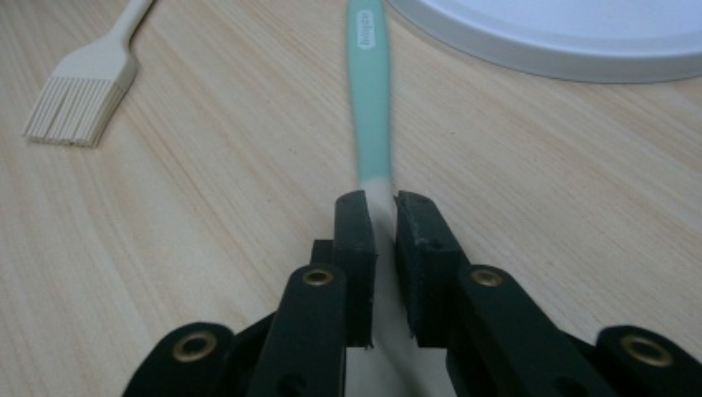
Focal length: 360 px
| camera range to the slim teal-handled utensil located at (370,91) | 13.8 cm. |
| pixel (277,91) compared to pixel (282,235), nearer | Pixel (282,235). |
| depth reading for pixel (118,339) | 10.7 cm. |
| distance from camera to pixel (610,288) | 10.5 cm. |
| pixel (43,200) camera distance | 13.1 cm. |
